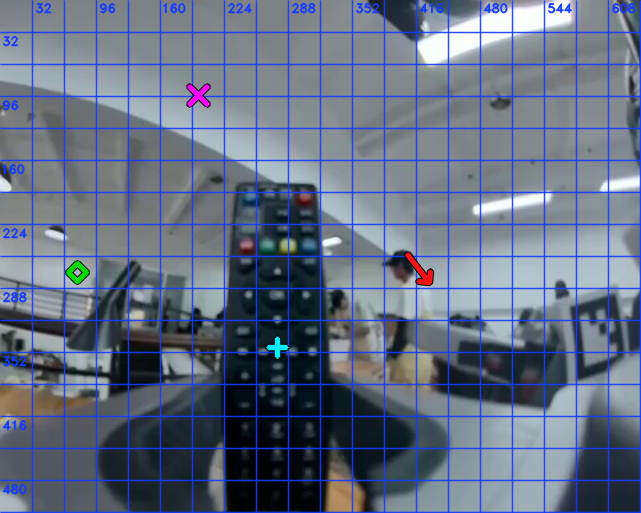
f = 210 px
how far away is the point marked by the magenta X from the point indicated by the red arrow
~4661 mm

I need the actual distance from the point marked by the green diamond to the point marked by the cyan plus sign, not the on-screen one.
~5681 mm

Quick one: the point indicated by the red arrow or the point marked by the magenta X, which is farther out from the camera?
the point indicated by the red arrow

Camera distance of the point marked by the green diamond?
~2638 mm

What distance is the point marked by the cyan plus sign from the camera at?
~89 mm

